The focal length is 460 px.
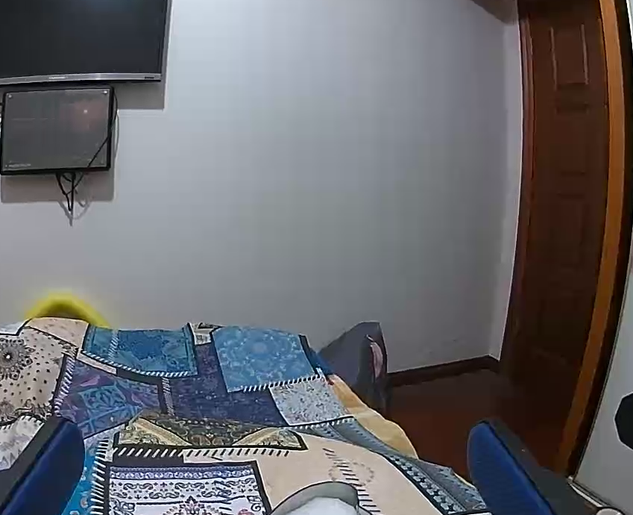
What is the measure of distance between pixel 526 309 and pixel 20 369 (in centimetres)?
215.8

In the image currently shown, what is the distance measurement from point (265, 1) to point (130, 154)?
0.793 metres

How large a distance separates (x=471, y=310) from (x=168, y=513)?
2095 mm

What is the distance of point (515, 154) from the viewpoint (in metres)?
2.192

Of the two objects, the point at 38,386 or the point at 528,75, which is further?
the point at 528,75

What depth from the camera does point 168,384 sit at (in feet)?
2.860

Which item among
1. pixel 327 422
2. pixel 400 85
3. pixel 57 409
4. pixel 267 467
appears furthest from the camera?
pixel 400 85

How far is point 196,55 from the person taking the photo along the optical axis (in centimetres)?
152.1

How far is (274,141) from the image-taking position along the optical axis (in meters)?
1.696

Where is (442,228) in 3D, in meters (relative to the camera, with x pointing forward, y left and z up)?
(2.092, -0.590, 0.138)

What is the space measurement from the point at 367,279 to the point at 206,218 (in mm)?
736

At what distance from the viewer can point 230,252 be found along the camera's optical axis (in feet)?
5.554

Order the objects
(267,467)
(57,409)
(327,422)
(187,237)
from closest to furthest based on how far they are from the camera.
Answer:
(267,467)
(57,409)
(327,422)
(187,237)

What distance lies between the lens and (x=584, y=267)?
5.870ft

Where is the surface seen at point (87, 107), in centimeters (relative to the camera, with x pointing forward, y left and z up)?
(133.1, 74.4, 51.1)

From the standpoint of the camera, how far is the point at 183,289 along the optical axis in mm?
1639

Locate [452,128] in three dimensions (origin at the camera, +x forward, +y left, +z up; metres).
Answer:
(2.037, -0.646, 0.610)

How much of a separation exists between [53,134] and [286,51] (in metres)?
0.917

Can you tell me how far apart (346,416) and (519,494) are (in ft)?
2.577

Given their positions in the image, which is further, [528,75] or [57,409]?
[528,75]

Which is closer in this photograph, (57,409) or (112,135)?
(57,409)

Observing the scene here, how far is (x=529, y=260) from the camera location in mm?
2125

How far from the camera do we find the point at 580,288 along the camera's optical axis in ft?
5.944
